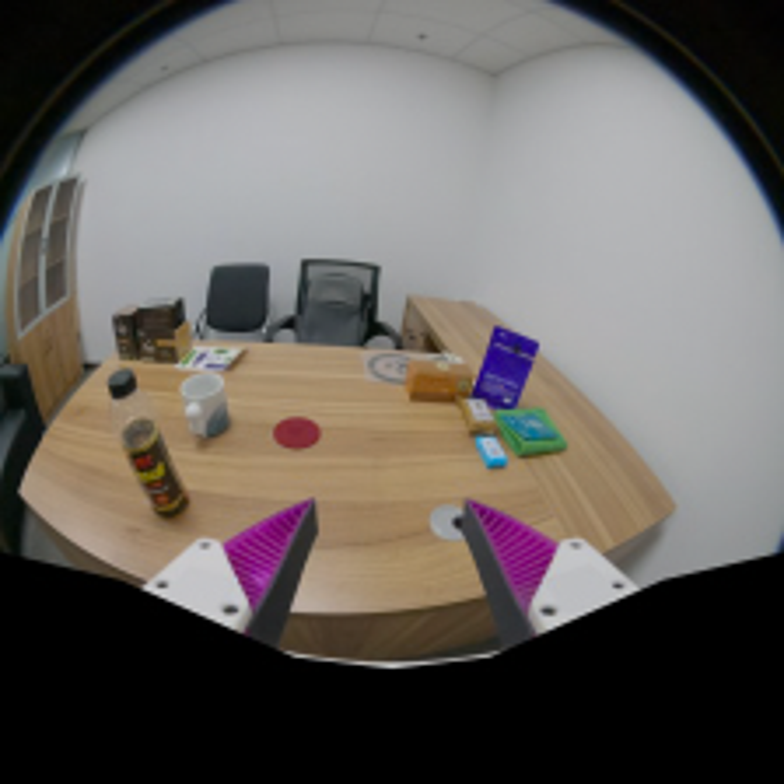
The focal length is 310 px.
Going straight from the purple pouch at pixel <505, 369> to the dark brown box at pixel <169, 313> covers 87.5 cm.
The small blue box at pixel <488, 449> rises 2.4 cm from the table.
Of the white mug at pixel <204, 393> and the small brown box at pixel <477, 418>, the white mug is taller.
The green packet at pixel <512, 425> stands 3.9 cm high.
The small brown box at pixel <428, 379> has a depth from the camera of 69.6 cm.
